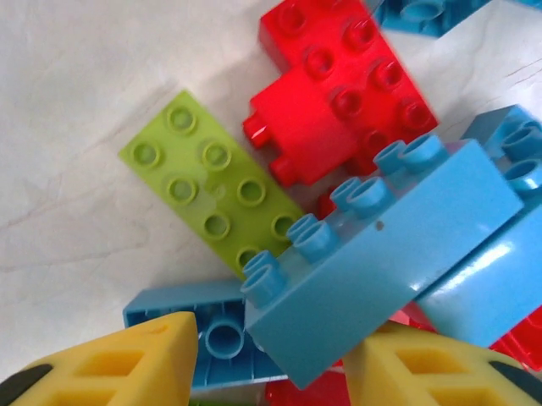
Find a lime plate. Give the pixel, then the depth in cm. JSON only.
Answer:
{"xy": [212, 181], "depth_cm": 11.0}

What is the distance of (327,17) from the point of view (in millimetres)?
108

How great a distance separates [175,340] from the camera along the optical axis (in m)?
0.073

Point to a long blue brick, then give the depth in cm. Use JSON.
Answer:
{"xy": [389, 245], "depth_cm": 7.0}

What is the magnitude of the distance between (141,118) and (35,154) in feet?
0.140

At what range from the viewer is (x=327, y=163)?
0.329 feet

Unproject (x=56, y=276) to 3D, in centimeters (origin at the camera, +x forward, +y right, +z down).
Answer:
(12.9, -8.2, 2.8)

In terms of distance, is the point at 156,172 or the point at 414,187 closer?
the point at 414,187

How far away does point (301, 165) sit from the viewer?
0.100 meters

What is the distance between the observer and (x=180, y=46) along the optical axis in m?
0.125

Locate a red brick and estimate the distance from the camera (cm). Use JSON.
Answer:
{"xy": [339, 94], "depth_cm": 10.6}

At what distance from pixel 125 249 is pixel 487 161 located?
0.121 m

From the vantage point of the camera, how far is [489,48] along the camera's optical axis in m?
0.131

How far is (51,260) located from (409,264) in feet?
0.422

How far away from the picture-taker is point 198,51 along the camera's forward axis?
12.5 cm

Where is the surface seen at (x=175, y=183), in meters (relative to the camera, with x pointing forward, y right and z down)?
(0.110, -0.030, -0.007)

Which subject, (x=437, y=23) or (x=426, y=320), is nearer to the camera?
(x=426, y=320)

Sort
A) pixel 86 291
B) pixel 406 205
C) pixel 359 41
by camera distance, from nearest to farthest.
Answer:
pixel 406 205, pixel 359 41, pixel 86 291

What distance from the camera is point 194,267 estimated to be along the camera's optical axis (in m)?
0.132
